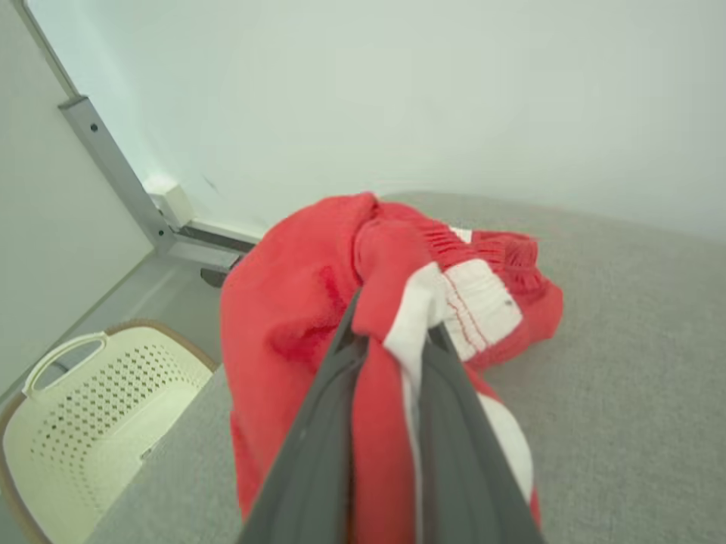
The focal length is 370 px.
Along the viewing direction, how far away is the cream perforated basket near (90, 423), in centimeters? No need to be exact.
Maybe 55 centimeters.
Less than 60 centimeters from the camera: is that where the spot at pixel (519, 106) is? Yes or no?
yes
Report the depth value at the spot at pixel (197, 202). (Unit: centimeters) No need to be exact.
It's 71 centimeters away.
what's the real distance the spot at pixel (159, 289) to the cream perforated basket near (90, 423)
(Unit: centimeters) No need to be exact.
That's roughly 31 centimeters.
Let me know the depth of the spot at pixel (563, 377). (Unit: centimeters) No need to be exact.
I'd say 22 centimeters.
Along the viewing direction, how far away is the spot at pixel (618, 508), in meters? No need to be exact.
The spot at pixel (618, 508) sits about 0.16 meters away.
